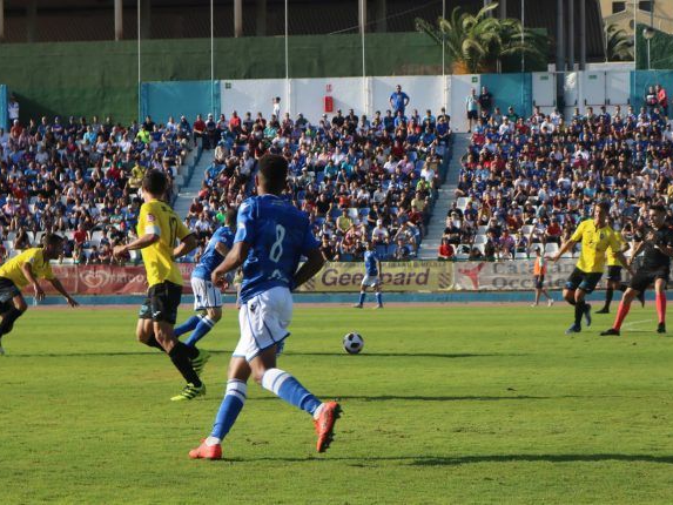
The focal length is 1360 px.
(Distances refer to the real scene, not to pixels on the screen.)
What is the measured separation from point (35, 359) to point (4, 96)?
4263 cm

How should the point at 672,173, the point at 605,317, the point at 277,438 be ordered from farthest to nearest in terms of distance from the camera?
the point at 672,173
the point at 605,317
the point at 277,438

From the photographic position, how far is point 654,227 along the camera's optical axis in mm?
22681

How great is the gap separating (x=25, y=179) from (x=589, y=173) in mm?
21921

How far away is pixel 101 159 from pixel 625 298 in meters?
35.6

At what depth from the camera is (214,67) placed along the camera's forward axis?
60445 millimetres

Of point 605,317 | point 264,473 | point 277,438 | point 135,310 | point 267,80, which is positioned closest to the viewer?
point 264,473

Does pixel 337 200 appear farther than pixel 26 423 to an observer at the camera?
Yes

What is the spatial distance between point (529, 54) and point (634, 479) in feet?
162

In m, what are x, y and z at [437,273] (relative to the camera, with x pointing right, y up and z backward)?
(3.21, -0.65, -43.15)

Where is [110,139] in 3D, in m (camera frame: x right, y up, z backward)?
(-9.29, 4.67, -55.89)

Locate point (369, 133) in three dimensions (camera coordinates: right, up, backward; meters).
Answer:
(1.28, 4.66, -53.00)

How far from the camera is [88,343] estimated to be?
23224mm

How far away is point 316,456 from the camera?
379 inches

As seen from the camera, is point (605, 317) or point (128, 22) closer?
point (605, 317)

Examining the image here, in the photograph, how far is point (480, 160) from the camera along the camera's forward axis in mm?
50243

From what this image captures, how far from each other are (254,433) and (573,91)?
150ft

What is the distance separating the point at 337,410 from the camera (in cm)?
910

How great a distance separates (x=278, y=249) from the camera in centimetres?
944

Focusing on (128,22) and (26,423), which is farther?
(128,22)

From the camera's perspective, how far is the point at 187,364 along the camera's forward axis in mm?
13557

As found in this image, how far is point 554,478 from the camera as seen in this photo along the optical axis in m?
8.60

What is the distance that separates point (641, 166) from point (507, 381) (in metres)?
34.6
